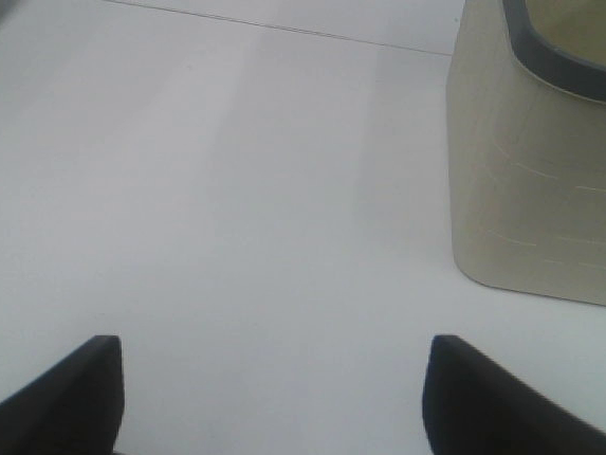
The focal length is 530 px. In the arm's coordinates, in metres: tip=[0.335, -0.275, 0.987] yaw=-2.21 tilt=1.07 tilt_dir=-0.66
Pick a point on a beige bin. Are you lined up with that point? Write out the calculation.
Beige bin: at (528, 189)
Going straight down, the gripper lands: below the image
Error right in the image ≈ 0.175 m
Error up in the image ≈ 0.192 m
Image right, in the arm's axes = (cos(yaw), sin(yaw)) = (cos(-2.21), sin(-2.21)) = (-0.597, -0.803)
Image up, in the arm's axes = (-sin(yaw), cos(yaw)) = (0.803, -0.597)
Move = error right · image right + error up · image up = 0.175 · (-0.597, -0.803) + 0.192 · (0.803, -0.597) = (0.050, -0.255) m
New position = tip + move = (0.335, -0.275) + (0.050, -0.255) = (0.385, -0.530) m
Length of the move = √(0.050² + (-0.255)²) = 0.260 m
Lined up (within 0.02 m)? 0.260 ≥ 0.02, so no
